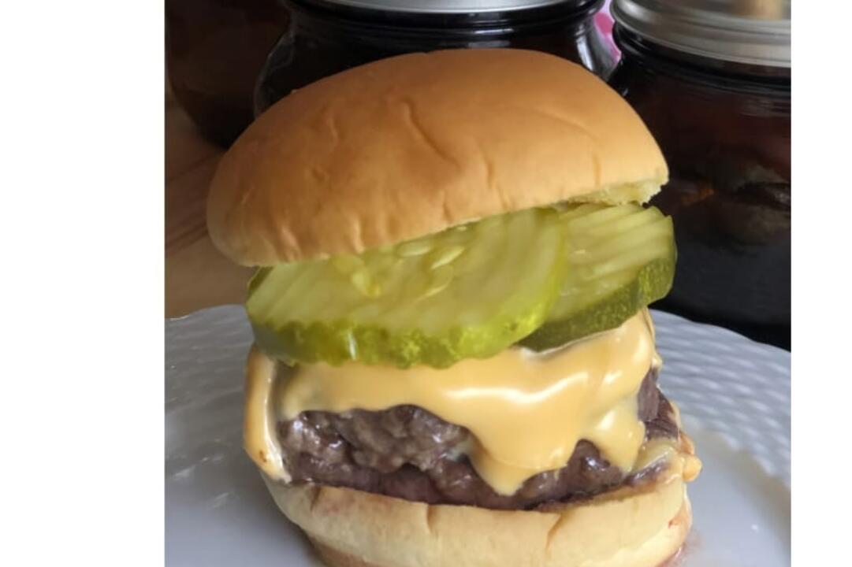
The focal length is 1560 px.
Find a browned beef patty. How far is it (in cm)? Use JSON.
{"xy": [444, 461], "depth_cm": 30.6}
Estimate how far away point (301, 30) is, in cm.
39.6
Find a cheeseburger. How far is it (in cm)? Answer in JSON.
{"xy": [459, 327], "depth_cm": 28.5}
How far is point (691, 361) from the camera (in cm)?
38.4
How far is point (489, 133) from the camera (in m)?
0.291
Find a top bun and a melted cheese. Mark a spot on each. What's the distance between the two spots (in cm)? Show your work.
Top bun: pixel (424, 153), depth ≈ 28.9 cm
Melted cheese: pixel (480, 400), depth ≈ 29.8 cm
Difference in the image plane ≈ 4.7 cm
Depth difference = 29.8 - 28.9 = 0.9 cm
Distance = sqrt(difference in the image plane^2 + depth difference^2) = sqrt(4.7^2 + 0.9^2) = 4.8 cm
